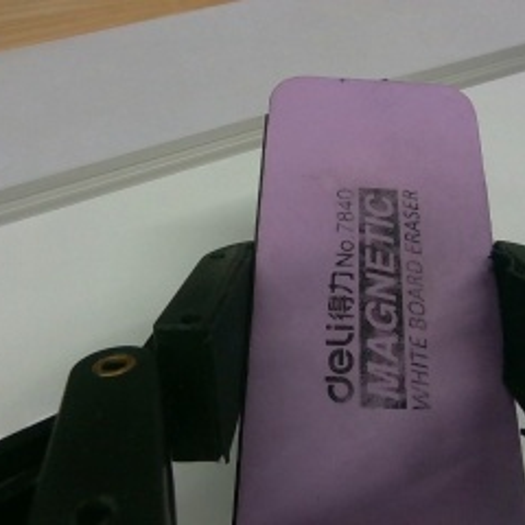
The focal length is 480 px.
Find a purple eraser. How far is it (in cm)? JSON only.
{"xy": [381, 429], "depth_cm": 7.8}
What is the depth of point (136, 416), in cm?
5.6
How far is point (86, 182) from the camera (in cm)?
19.8
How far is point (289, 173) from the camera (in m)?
0.09
